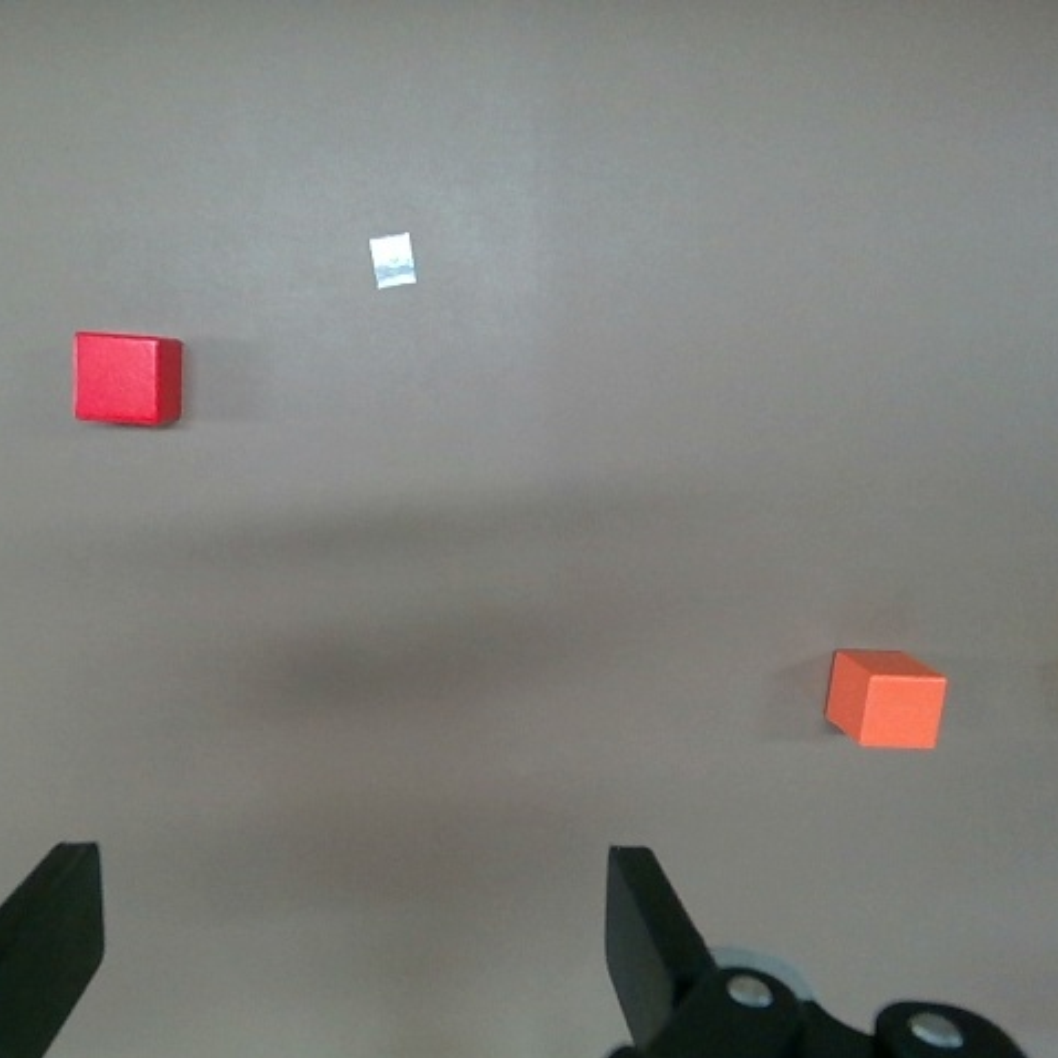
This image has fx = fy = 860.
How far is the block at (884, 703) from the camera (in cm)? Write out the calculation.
Actual size ~ 6.5 cm
Edges: (879, 746), (892, 651)
Apparent size = sqrt((892 - 879)**2 + (746 - 651)**2) = 96 px
Depth = focal length * actual size / apparent size = 860 * 6.5 / 96 = 58.2 cm
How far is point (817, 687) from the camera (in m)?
0.584
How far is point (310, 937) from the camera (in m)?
0.615
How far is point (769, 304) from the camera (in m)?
0.532
